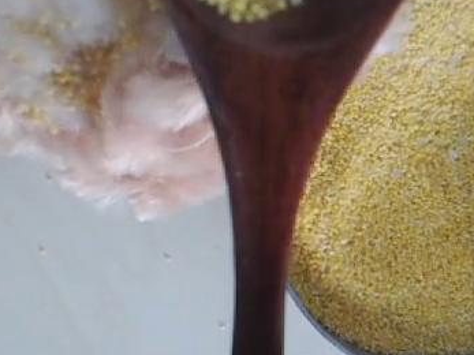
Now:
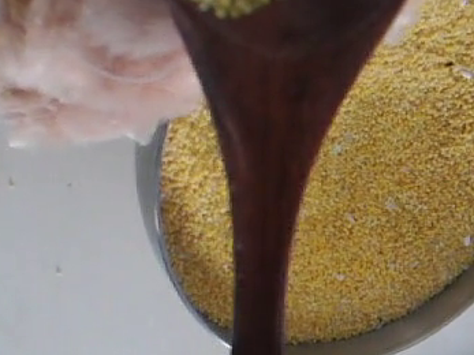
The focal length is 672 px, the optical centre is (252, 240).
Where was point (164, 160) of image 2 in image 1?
hidden
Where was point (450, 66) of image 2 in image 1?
out of view
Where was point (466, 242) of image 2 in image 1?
out of view
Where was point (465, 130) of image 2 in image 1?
out of view
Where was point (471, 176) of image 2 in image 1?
out of view
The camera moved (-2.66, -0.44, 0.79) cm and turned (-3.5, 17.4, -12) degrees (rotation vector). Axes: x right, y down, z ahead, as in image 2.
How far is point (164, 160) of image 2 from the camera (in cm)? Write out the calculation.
In image 1: hidden, so can't triangulate
Depth by eye: about 19.4 cm
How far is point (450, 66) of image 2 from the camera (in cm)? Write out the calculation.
In image 1: out of view, so can't triangulate
Depth by eye: about 23.0 cm
